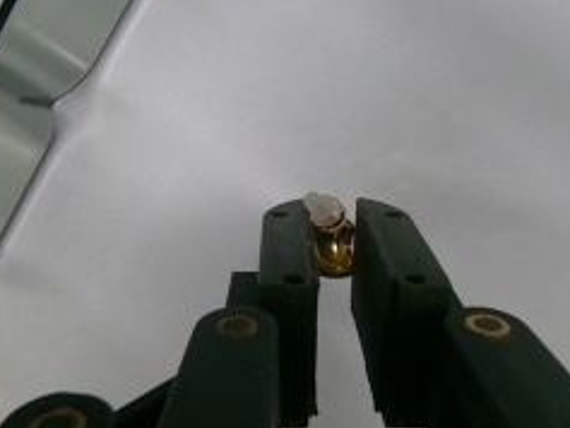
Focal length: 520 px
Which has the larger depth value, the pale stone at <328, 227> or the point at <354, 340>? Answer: point at <354, 340>
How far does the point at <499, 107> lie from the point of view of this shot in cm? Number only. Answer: 13.2
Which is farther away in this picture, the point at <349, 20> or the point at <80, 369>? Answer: point at <80, 369>
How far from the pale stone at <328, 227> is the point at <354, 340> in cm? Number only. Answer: 6.5
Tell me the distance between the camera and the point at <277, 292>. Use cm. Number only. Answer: 7.3
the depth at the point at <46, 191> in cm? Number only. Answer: 14.4
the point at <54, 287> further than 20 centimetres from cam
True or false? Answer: False.
